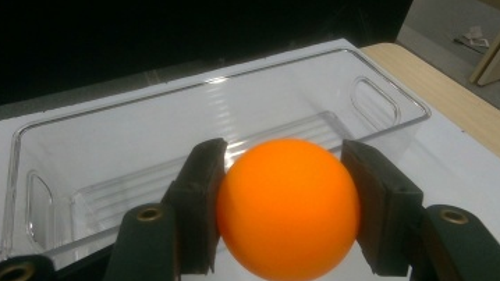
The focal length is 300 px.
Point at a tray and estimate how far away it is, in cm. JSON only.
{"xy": [98, 157], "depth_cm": 22.8}
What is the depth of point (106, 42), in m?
1.03
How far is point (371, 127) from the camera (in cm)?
27.1
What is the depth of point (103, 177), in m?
0.24
